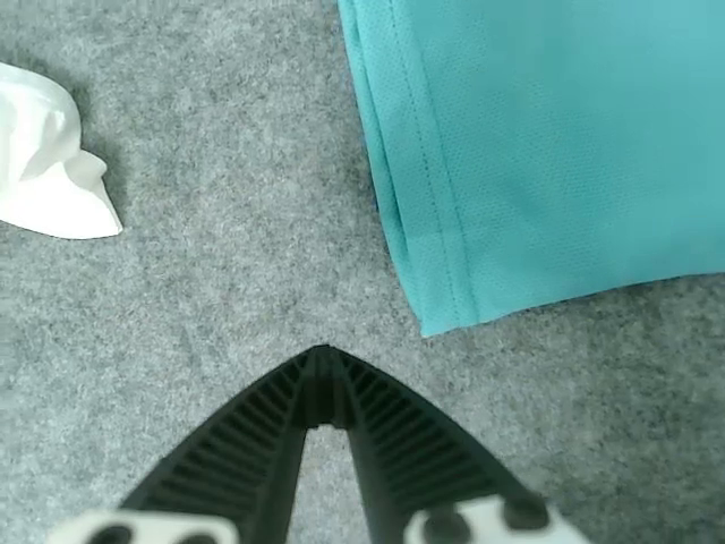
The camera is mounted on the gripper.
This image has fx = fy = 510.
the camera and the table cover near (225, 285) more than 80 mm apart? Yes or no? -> yes
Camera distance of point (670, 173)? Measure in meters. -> The camera is 0.167 m from point (670, 173).
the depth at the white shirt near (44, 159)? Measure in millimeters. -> It's roughly 165 mm from the lens.
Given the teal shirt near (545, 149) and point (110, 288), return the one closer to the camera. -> The teal shirt near (545, 149).
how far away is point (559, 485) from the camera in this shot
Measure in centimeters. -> Somewhere near 18.7 cm.
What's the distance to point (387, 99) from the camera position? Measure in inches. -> 6.7 in from the camera.
